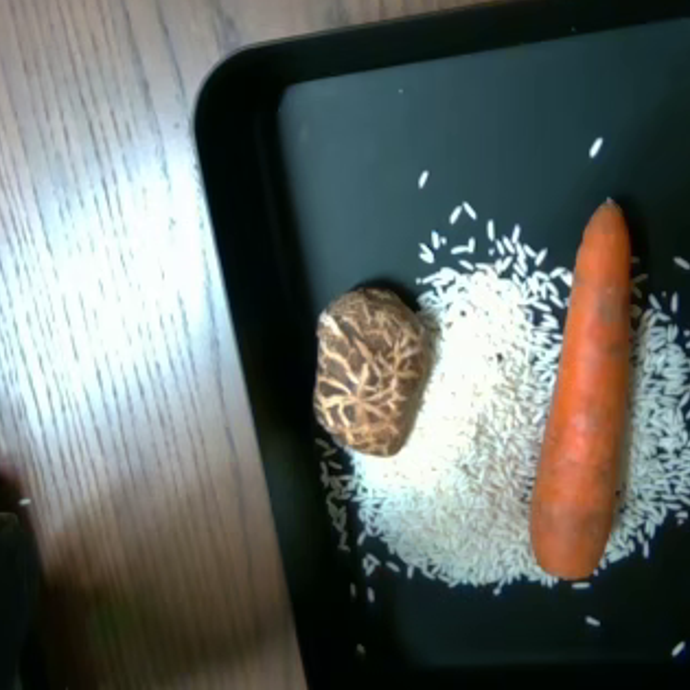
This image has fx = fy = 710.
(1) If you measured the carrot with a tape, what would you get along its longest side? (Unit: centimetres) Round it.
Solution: 14 cm
